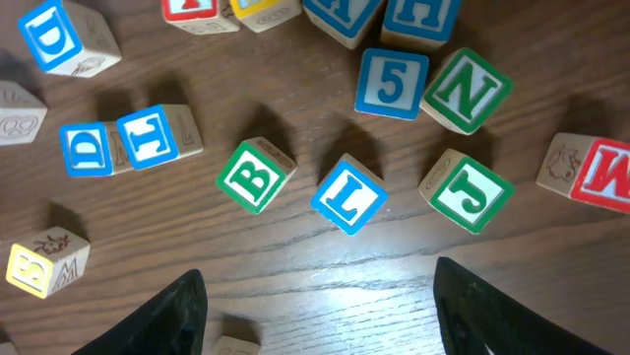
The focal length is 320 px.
**Question:** Vertically in the frame, which direction is the blue block at [392, 79] from the yellow block at [30, 269]: down or up?
A) down
B) up
**Answer:** B

**Question:** Does the wooden block at [49, 256] lie within 5 in of the gripper's fingertips in a direct line?
A) No
B) Yes
**Answer:** A

**Question:** Getting the wooden block at [49, 256] to the blue block at [392, 79] means moving it which way on screen, right or left?
A) left
B) right
**Answer:** B

**Question:** Does shifting the yellow block at [30, 269] leftward increase its distance from the gripper?
A) Yes
B) No
**Answer:** A

**Question:** Is a 8 in forward movement of the gripper going to undershoot the blue block at [392, 79] with the fingertips?
A) No
B) Yes
**Answer:** A

